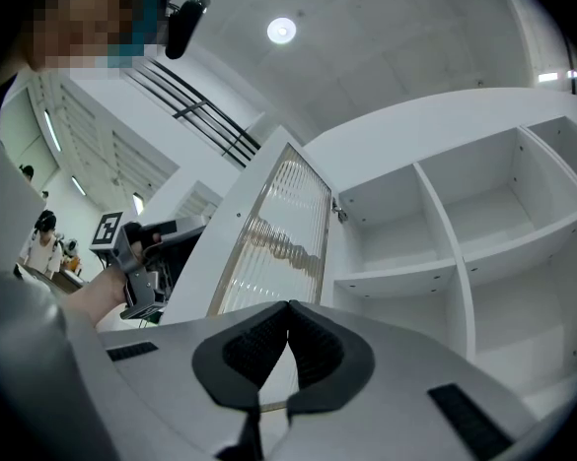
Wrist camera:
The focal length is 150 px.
Which is farther out, the spot at <354, 142> or the spot at <264, 260>?
spot at <354, 142>
Which of the spot at <158, 177> or the spot at <371, 98> is the shorter distance from the camera?
spot at <158, 177>
How far do you reckon the spot at <264, 260> is from the spot at <273, 177> in centimetres? Number only.
17.1
Find the difference in distance from the camera, the spot at <209, 111> versus the spot at <273, 177>. Use centimetres. Number only.
144.8
So how far away from us is the spot at <311, 276> in this picture in centimetres? Number only.
30.7
Now find how far the spot at <311, 276> is from the spot at <371, 98>. Use centimetres. Number only.
413.8
